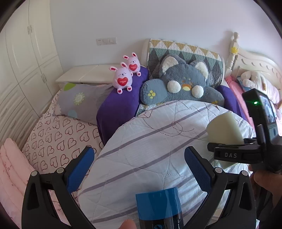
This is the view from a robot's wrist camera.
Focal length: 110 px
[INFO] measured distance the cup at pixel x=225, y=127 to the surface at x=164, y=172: 15.5 centimetres
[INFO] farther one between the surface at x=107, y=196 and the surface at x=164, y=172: the surface at x=164, y=172
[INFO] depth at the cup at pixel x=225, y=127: 17.2 centimetres
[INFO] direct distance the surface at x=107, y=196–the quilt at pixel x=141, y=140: 13.9 centimetres
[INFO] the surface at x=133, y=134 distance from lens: 24.8 centimetres
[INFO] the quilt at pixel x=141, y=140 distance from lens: 23.5 centimetres
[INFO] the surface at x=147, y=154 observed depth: 21.3 centimetres
